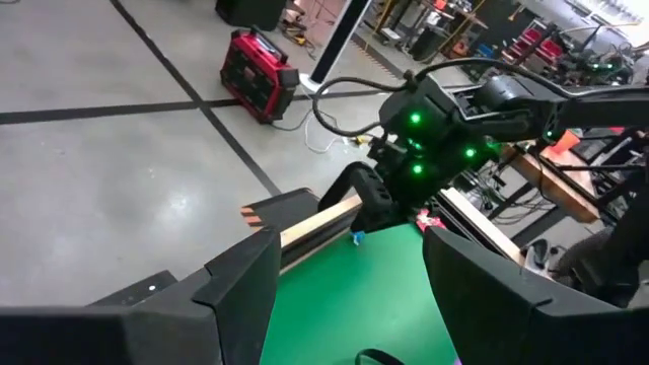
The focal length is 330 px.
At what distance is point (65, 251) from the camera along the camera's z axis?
1102 millimetres

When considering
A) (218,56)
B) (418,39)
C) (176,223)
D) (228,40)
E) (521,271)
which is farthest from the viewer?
(418,39)

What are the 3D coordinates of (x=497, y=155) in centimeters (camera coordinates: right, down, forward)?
(21.2, -3.7, 40.6)

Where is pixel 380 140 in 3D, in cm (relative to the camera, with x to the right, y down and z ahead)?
(7.5, -6.3, 45.7)

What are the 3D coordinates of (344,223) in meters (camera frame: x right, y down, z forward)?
(0.028, 0.060, 0.517)

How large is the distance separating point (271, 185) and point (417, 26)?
4.73 meters

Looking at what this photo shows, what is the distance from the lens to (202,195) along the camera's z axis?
1.56 m

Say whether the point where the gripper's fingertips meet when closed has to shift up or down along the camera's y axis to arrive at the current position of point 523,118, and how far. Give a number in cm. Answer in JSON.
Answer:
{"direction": "up", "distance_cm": 9.2}

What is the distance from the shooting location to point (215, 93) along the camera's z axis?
7.195 feet

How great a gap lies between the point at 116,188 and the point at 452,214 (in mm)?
1322

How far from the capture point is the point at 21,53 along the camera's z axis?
1.62 meters

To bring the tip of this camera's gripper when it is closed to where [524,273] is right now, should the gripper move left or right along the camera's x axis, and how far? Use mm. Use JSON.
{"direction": "right", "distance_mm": 34}

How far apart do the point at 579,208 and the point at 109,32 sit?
278.5 cm

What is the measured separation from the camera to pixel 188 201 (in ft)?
4.91

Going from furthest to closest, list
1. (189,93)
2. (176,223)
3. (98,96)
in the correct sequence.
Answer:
(189,93) → (98,96) → (176,223)

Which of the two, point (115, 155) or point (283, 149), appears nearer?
point (115, 155)

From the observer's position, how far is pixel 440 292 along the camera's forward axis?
9.4 centimetres

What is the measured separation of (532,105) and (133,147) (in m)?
1.66

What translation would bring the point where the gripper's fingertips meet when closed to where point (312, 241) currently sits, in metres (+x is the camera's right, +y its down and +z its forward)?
(-0.029, 0.058, 0.343)

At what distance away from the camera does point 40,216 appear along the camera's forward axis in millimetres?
1137

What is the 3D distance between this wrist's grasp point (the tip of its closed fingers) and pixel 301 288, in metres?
0.32

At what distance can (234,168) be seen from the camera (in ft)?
5.90

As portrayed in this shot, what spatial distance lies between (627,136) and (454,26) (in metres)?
4.01

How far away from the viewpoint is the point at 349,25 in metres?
2.76

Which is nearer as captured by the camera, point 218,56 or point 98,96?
point 98,96

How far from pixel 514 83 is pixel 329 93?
2.86 m
